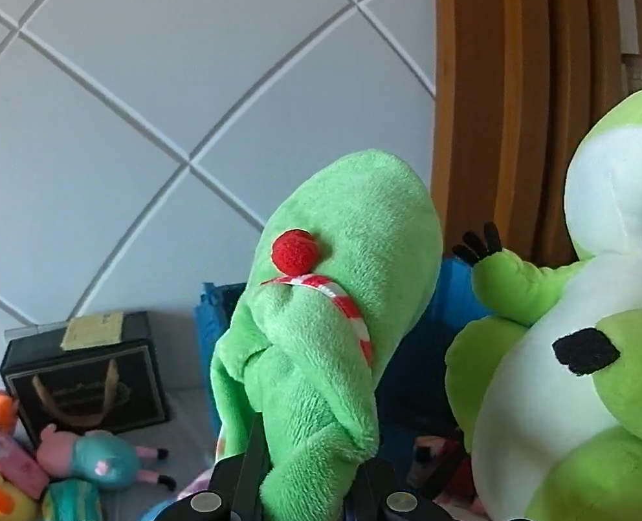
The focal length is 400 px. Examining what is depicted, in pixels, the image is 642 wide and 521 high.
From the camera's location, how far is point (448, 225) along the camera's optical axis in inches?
27.86

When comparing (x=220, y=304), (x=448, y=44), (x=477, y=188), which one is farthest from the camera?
(x=477, y=188)

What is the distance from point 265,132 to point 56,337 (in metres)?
0.51

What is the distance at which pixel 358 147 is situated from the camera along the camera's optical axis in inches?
28.59

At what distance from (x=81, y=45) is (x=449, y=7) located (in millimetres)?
623

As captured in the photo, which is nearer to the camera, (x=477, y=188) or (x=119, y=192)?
(x=119, y=192)

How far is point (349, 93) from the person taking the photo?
0.69 meters

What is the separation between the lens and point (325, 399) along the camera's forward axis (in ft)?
0.30

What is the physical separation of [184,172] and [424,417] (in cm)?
58.4

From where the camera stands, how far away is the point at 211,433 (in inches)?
24.55

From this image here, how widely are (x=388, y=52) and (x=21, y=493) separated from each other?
967 mm

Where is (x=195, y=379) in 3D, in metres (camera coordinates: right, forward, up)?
(-0.257, 0.762, -0.239)

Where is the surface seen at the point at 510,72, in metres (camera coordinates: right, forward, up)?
(0.350, 0.626, 0.361)

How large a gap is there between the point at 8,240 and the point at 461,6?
0.90m

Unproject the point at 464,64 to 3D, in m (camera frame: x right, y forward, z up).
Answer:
(0.250, 0.611, 0.352)

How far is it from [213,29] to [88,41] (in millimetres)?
214

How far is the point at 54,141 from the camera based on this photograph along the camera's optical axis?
1.792 ft

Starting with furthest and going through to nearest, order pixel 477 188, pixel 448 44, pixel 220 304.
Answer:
pixel 477 188 > pixel 448 44 > pixel 220 304

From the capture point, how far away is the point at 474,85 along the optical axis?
2.068 feet

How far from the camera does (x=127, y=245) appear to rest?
2.119 ft

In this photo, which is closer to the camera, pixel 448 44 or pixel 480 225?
pixel 448 44

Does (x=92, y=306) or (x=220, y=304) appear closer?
(x=220, y=304)

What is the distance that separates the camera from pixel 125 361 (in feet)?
1.89
